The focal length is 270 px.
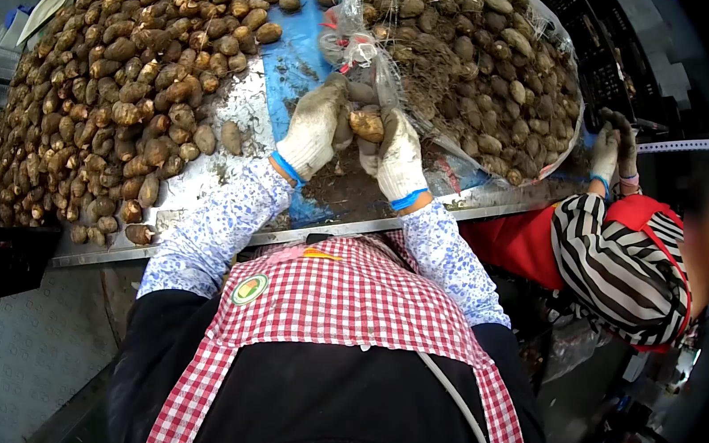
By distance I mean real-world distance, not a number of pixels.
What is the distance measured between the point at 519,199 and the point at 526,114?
0.654ft

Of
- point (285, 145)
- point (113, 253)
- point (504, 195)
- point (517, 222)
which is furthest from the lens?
point (517, 222)

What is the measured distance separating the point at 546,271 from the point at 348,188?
51.0 cm

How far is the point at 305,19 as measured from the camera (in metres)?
0.458

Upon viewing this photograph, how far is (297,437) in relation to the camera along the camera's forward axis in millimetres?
115

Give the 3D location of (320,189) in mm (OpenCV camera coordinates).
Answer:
(-60, -57, 478)

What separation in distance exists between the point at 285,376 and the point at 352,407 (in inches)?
1.85

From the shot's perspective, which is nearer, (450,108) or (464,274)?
(464,274)

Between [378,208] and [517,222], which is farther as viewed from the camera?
[517,222]

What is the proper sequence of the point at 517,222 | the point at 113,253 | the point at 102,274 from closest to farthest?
the point at 113,253 → the point at 517,222 → the point at 102,274

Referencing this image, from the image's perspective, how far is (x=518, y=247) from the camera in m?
0.606

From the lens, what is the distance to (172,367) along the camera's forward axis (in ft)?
0.443

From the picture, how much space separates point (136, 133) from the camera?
363mm

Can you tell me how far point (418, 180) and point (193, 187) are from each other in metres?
0.392

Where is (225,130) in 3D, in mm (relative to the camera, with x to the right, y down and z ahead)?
(-222, -162, 422)

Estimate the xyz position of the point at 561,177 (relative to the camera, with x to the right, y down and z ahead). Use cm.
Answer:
(57.3, -12.3, 58.8)

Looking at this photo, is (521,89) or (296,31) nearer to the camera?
(521,89)

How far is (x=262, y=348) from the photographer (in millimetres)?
164

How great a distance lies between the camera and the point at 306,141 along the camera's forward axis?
0.306 meters

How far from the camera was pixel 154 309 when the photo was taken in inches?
7.55

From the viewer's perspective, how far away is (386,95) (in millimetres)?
398

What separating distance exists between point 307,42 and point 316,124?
293 millimetres

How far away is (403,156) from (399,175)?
0.024 m
